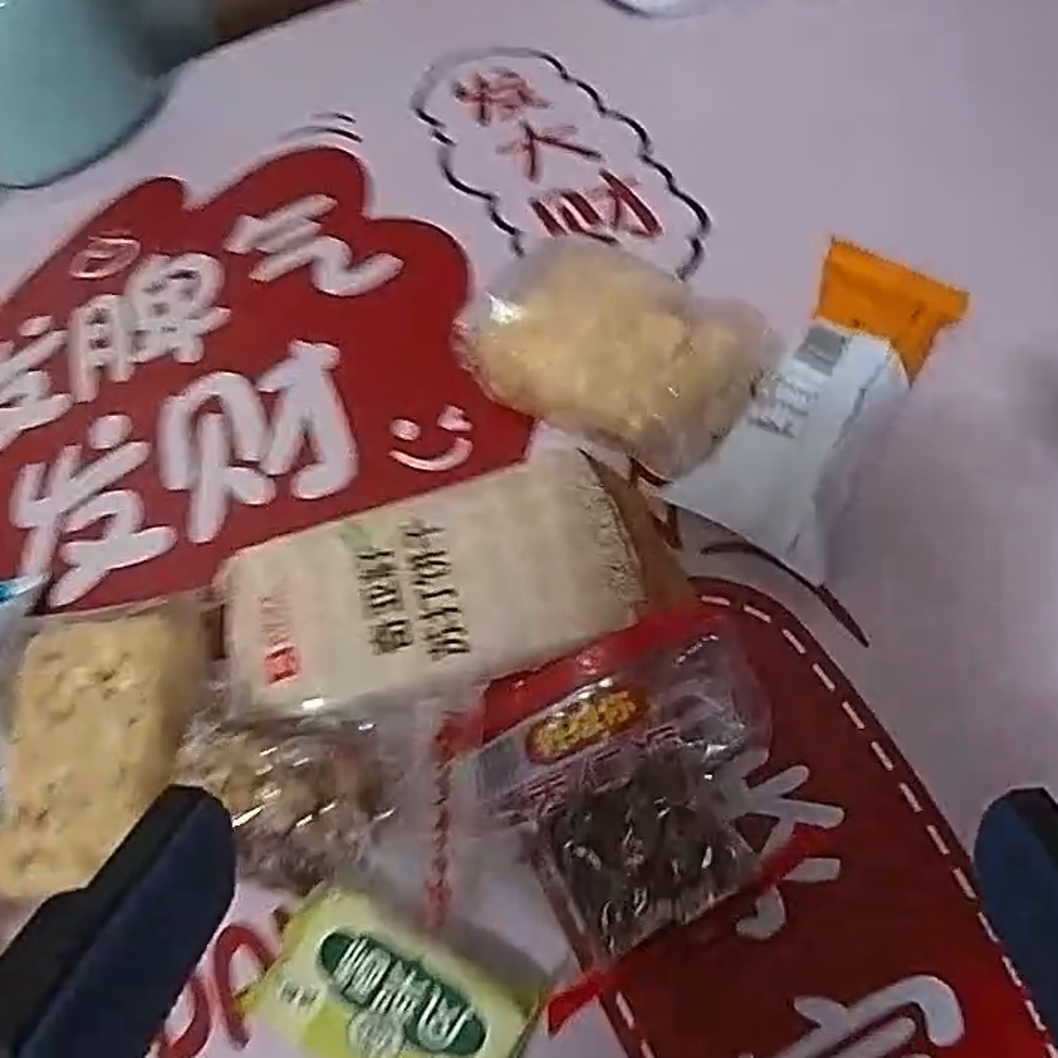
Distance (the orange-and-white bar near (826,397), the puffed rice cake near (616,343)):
6.5cm
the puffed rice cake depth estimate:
26.6cm
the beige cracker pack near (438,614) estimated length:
11.9cm
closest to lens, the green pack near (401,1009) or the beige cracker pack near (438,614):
the green pack
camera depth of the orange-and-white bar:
26.5cm
